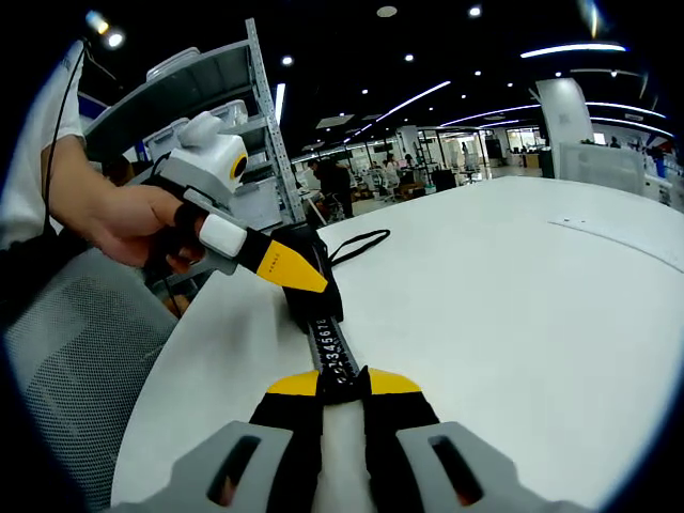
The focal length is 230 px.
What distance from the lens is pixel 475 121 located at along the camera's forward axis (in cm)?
457.4

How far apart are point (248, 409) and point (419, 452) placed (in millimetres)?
118

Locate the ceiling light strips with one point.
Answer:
(572, 48)

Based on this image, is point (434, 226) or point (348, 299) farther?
point (434, 226)

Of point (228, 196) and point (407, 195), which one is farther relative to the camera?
point (407, 195)

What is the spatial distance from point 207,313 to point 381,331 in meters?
0.25

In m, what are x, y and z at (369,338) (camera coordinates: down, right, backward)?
(0.054, 0.017, -0.159)

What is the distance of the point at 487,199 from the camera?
452mm

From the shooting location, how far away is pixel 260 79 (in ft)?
2.37

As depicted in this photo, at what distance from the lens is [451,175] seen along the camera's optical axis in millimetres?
3756

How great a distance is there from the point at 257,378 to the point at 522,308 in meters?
0.20

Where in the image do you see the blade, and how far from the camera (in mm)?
(329, 344), 146 mm

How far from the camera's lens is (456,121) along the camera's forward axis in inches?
184.88

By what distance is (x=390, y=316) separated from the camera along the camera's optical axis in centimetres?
17.5

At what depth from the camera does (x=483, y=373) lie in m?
0.10

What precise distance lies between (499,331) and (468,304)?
0.04 m

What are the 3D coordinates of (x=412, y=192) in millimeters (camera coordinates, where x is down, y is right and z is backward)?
(-1343, 1249, -3991)

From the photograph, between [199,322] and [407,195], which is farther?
[407,195]

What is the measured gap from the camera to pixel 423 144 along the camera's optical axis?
4955 mm
